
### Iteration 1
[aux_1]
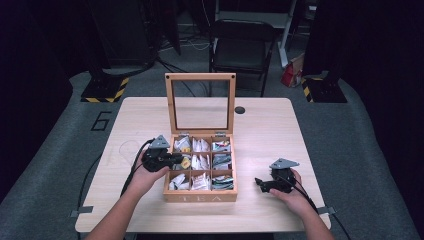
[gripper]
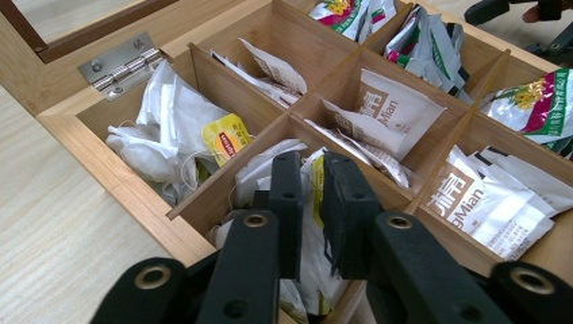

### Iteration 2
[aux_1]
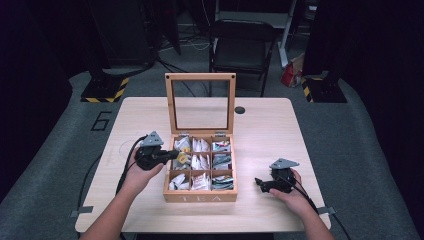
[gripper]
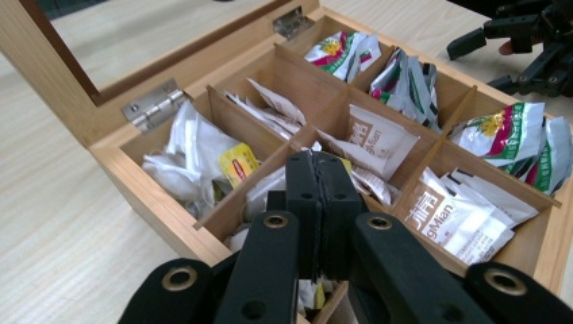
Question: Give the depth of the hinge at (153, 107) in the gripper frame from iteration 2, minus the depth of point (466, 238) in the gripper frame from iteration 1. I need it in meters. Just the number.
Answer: 0.065

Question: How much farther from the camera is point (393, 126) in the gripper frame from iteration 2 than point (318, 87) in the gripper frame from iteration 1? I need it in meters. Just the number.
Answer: 0.038

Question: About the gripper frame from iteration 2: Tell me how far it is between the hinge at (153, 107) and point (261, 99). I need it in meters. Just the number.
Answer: 0.087

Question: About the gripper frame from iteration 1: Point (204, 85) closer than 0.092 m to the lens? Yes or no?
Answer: No

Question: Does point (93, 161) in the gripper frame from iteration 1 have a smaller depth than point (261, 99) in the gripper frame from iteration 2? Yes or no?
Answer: Yes

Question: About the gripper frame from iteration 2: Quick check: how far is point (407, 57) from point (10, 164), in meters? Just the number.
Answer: 0.332

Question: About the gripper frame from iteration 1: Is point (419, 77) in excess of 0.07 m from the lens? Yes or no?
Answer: Yes

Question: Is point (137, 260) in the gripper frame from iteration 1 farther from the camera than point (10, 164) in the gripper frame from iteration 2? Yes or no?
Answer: No

